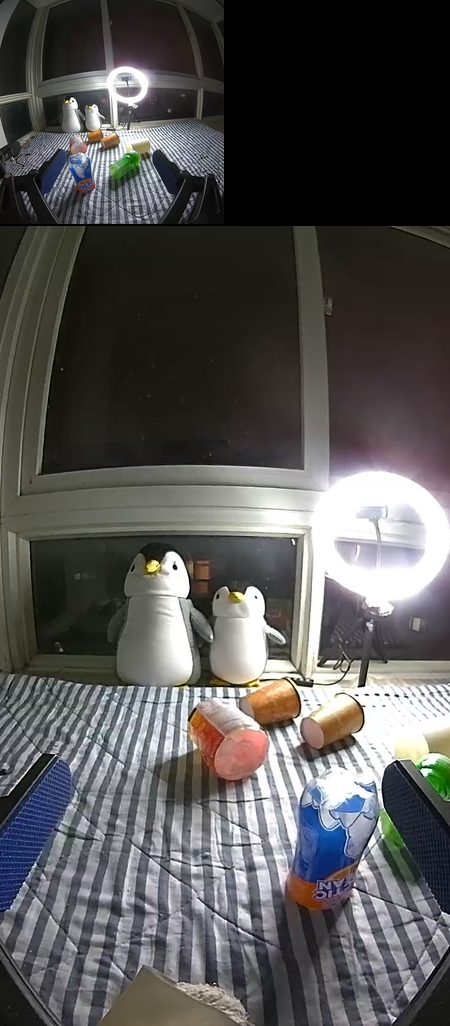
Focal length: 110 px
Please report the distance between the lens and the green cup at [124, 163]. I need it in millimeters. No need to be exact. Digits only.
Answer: 334
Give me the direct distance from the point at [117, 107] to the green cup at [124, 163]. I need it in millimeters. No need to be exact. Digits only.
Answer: 564
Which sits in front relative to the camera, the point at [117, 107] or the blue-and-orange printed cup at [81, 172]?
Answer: blue-and-orange printed cup at [81, 172]
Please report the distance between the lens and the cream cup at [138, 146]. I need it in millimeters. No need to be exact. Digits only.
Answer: 439
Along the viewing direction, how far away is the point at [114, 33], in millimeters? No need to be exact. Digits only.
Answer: 731
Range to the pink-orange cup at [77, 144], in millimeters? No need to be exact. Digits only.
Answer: 461
